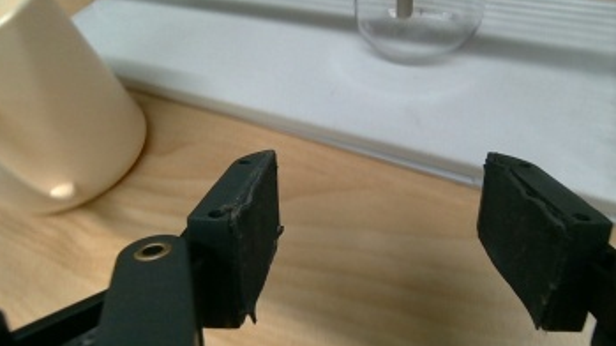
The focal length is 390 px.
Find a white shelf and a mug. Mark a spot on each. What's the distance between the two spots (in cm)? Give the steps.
White shelf: at (521, 106), depth ≈ 18.5 cm
Mug: at (36, 96), depth ≈ 15.9 cm
Difference across the image ≈ 21.4 cm
Depth difference = 18.5 − 15.9 = 2.6 cm
Total distance = √(difference across the image² + depth difference²) = √(21.4² + 2.6²) = 21.6 cm
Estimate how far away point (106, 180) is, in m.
0.20
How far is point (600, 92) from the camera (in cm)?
18.5
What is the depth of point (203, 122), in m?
0.23
